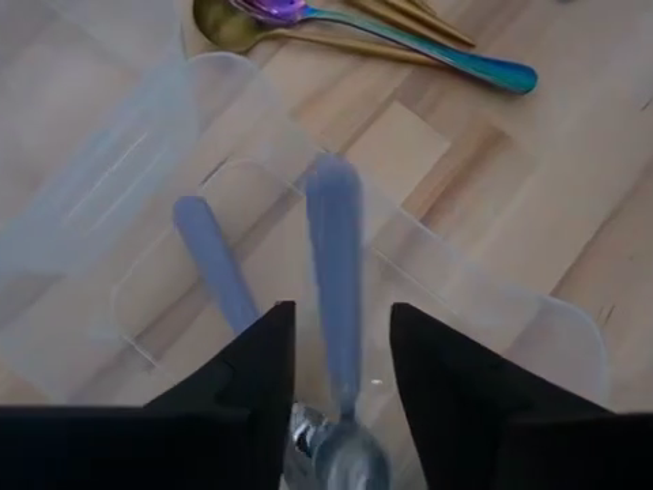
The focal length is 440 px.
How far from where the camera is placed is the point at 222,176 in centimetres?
24.5

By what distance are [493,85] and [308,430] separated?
8.68 inches

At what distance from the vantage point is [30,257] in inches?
8.97

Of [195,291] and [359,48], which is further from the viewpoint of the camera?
[359,48]

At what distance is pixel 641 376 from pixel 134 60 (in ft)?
1.10

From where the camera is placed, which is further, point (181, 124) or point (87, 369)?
point (181, 124)

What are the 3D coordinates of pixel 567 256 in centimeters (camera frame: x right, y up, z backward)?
(13.5, -0.6, -25.0)

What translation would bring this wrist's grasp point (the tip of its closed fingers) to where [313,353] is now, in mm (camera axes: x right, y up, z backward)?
(-13, -36, -119)

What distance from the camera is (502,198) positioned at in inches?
10.00

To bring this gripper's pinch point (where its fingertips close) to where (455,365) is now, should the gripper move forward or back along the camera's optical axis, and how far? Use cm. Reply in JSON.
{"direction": "back", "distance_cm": 3.7}

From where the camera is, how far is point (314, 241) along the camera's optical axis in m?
0.24

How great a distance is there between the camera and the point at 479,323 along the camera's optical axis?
0.24 meters

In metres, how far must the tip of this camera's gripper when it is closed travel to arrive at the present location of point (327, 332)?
0.12

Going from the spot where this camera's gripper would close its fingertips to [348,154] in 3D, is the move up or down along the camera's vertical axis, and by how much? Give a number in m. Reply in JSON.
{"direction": "up", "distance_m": 0.072}

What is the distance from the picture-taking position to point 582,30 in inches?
10.90

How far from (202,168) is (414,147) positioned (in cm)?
12.1

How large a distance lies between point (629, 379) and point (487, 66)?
0.19 metres

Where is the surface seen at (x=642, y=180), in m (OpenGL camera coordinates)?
(0.183, 0.037, -0.261)

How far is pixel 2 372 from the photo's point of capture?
21.5cm

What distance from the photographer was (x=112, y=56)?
0.831 feet

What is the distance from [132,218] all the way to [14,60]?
0.12 metres

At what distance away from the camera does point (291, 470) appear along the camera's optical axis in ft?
0.69

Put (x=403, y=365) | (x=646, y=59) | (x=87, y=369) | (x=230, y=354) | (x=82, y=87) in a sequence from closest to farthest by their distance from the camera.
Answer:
(x=230, y=354)
(x=403, y=365)
(x=87, y=369)
(x=82, y=87)
(x=646, y=59)

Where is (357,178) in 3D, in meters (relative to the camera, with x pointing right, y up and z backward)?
(0.017, 0.037, -0.250)

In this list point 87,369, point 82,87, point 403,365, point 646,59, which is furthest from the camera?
point 646,59

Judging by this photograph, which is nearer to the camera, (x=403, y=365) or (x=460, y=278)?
(x=403, y=365)
